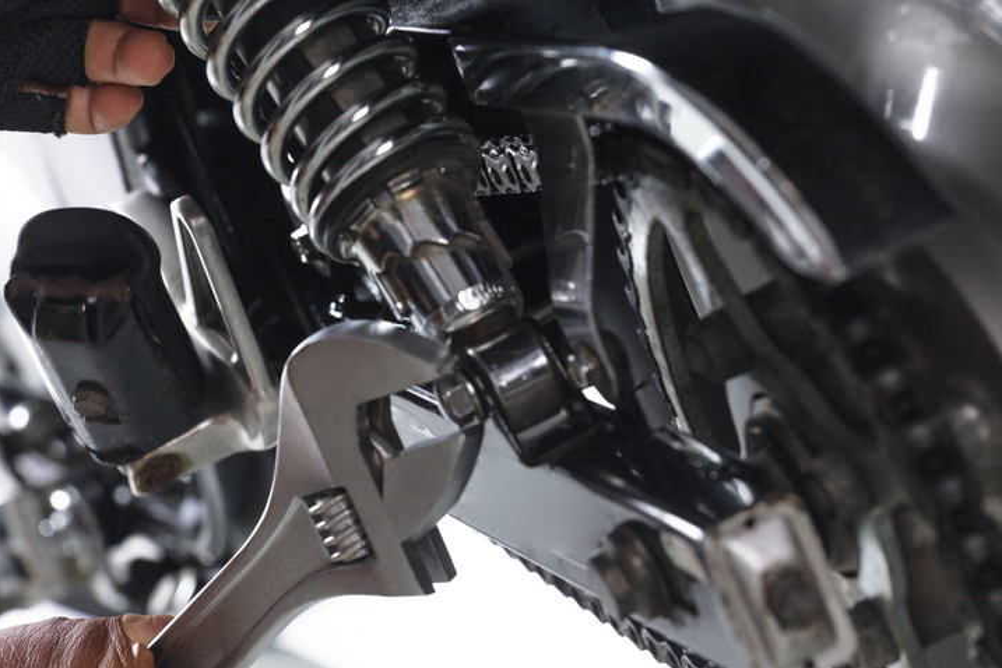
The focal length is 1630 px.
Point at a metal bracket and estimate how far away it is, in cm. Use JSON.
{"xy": [225, 358], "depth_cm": 63.0}
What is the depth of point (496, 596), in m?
0.79
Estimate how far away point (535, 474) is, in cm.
48.7
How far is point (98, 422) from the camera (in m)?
0.62
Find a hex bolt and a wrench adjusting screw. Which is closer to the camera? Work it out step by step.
Hex bolt: at (632, 576), depth ≈ 44.8 cm
Wrench adjusting screw: at (338, 526), depth ≈ 51.4 cm
Depths: 44.8 < 51.4
Closer: hex bolt
